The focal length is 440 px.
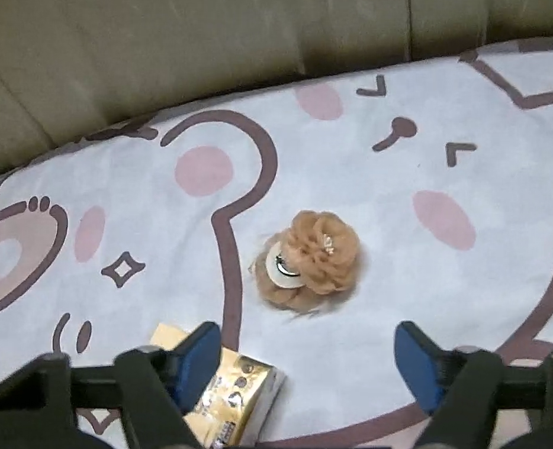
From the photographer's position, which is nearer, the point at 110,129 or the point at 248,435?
the point at 248,435

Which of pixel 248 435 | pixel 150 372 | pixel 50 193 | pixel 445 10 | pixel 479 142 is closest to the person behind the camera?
pixel 150 372

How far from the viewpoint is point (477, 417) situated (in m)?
0.064

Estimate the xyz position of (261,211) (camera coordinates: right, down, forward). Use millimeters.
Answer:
(-10, -9, 291)

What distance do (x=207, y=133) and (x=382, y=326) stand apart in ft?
0.653

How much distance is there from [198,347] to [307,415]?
4.81 inches

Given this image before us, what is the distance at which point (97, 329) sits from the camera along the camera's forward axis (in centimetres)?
27.6

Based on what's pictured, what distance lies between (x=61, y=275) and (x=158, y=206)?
9.6 cm

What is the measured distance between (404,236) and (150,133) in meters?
0.223

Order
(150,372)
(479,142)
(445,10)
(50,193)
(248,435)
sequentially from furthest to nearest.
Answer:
(50,193)
(445,10)
(479,142)
(248,435)
(150,372)

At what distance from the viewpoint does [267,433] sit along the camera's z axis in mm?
216

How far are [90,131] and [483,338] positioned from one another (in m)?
0.371

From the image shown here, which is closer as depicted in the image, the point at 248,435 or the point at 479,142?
the point at 248,435

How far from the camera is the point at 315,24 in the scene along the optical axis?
12.35 inches

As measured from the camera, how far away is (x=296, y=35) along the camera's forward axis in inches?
12.72

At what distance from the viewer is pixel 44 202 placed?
0.354 meters

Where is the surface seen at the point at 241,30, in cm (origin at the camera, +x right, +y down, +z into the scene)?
(-2.8, -14.8, 31.4)

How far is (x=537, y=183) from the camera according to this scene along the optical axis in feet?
0.826

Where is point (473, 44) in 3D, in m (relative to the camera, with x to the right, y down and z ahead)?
(0.168, -0.156, 0.330)

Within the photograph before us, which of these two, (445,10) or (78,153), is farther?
(78,153)

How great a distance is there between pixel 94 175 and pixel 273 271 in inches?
7.71

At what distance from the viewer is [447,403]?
7.1 centimetres

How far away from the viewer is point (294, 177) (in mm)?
300
